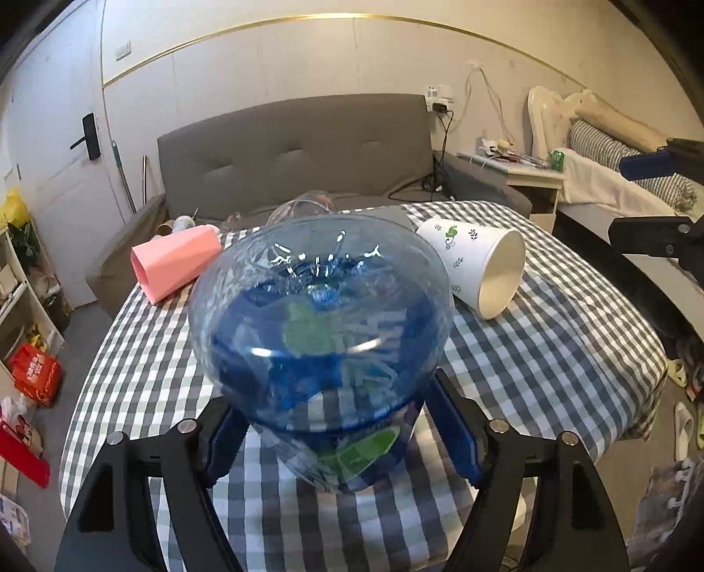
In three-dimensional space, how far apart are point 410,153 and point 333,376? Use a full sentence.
The actual distance between point 410,153 and point 333,376 is close to 45.5 inches.
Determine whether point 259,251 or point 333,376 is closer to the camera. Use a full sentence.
Of point 259,251 and point 333,376, the lower depth value goes to point 333,376.
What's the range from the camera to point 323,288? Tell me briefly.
The camera depth at point 323,288 is 2.5 inches.
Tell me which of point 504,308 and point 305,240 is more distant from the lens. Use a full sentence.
Out of point 504,308 and point 305,240, the one further from the camera is point 504,308.
